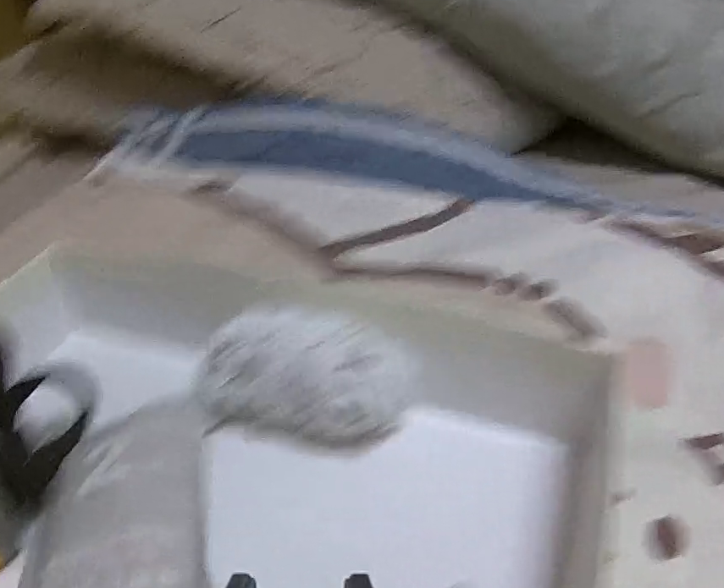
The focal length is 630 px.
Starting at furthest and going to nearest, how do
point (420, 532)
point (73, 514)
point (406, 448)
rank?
point (406, 448)
point (420, 532)
point (73, 514)

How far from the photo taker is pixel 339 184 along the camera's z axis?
0.399m

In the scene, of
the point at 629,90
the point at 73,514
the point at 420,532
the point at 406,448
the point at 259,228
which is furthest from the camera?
the point at 629,90

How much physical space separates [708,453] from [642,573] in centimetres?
6.8

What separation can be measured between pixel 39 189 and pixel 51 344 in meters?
0.260

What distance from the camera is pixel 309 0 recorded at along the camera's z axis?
44.7 cm

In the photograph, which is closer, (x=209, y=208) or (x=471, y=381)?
(x=471, y=381)

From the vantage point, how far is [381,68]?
440mm

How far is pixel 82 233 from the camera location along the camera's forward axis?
350 millimetres

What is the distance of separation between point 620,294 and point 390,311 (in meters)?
0.132

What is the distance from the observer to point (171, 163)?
1.437 ft

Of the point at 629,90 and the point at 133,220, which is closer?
the point at 133,220

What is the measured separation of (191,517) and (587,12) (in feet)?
1.447

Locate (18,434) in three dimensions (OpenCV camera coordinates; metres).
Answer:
(-0.118, 0.044, 0.191)

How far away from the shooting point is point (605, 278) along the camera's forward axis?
311 millimetres

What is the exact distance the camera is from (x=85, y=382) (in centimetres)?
27.4

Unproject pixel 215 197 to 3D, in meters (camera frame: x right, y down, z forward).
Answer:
(-0.091, -0.064, 0.394)

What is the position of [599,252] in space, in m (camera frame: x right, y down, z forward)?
(0.128, -0.027, 0.326)

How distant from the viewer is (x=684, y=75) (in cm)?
43.0

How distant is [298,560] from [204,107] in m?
0.368

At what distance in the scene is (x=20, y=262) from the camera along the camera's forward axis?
317mm

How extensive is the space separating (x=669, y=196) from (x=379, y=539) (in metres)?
0.379

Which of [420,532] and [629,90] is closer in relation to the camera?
[420,532]
